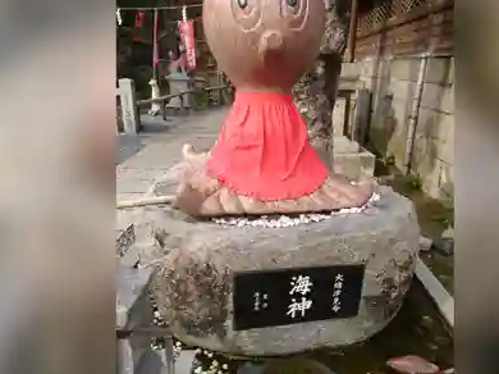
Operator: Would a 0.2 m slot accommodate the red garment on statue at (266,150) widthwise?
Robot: Nope
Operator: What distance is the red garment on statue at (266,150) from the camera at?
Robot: Approximately 3.28 m
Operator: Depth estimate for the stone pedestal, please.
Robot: Approximately 2.93 m
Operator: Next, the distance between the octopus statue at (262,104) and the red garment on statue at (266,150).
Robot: Approximately 0.17 m
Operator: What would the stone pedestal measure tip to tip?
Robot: Approximately 0.85 m
